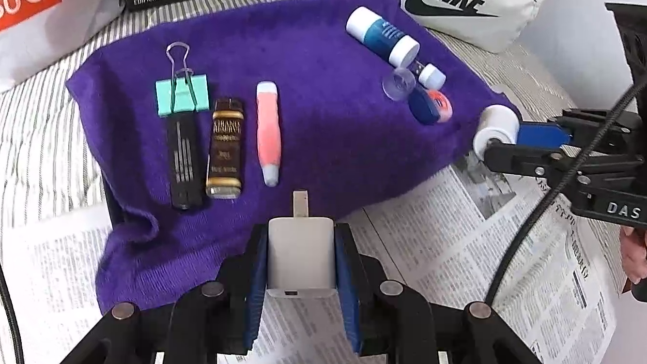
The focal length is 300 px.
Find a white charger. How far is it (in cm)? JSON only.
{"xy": [300, 243], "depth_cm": 10.4}
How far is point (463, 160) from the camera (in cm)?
24.5
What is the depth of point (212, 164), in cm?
19.0
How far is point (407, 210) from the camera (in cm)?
20.8
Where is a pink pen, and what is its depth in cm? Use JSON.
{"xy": [268, 136], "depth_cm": 20.6}
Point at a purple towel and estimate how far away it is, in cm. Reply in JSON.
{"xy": [354, 146], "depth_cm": 22.7}
